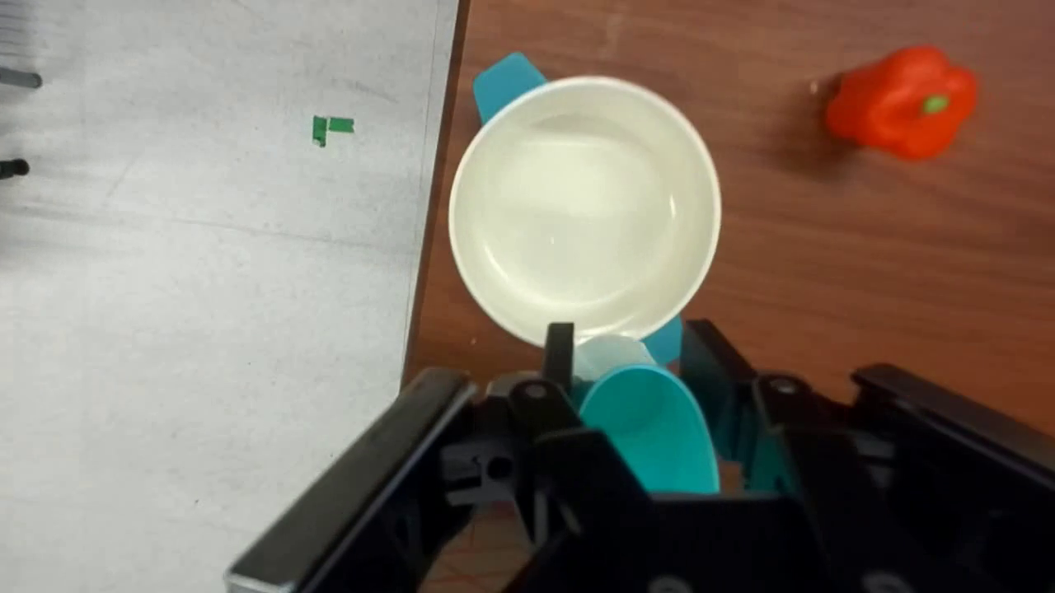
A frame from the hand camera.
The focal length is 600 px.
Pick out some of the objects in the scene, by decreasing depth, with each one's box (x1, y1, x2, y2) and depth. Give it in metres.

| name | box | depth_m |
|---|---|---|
| white pot | [448, 77, 721, 345] | 0.334 |
| red bell pepper | [826, 45, 978, 160] | 0.267 |

